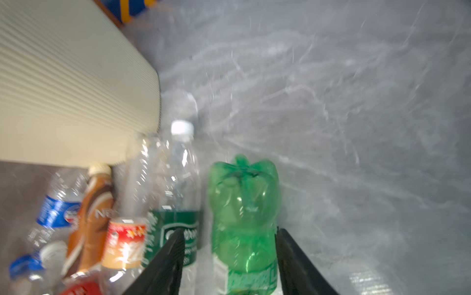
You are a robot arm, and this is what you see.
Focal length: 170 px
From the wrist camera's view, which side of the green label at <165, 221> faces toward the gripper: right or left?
right
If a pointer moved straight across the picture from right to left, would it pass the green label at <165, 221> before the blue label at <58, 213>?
yes
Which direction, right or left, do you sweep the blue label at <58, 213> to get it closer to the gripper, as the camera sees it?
right
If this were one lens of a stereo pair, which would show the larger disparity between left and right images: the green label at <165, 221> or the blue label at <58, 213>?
the green label
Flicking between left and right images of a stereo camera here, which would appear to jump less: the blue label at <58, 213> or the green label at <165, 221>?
the blue label
